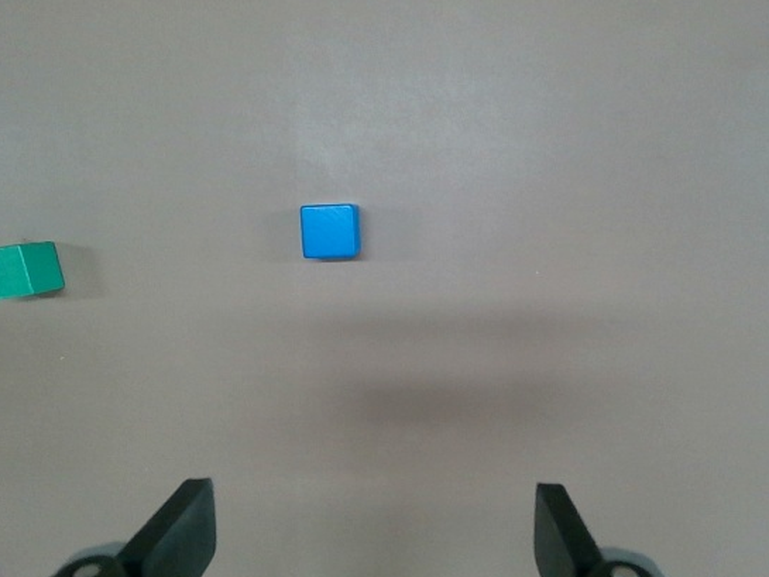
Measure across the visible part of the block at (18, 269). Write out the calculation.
Actual size ≈ 5.0 cm
Edge pixels: (14, 244), (23, 296)
Size in pixels = sqrt((23 - 14)^2 + (296 - 244)^2) = 53 px
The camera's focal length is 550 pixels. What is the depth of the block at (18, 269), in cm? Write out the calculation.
Depth = focal length * actual size / size in pixels = 550 * 5.0 / 53 = 51.9 cm
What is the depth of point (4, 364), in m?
0.586
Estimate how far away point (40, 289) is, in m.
0.537
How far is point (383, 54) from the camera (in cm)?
53.2
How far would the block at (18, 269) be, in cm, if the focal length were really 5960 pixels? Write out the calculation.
Depth = focal length * actual size / size in pixels = 5960 * 5.0 / 53 = 562.3 cm
